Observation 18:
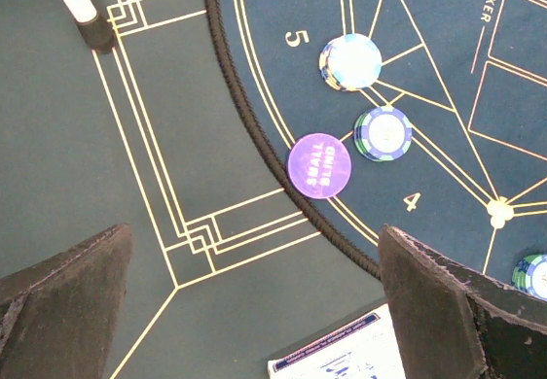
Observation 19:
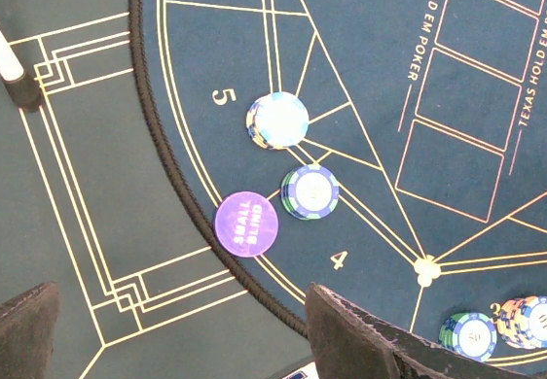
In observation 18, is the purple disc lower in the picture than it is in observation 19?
no
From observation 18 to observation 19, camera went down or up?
up
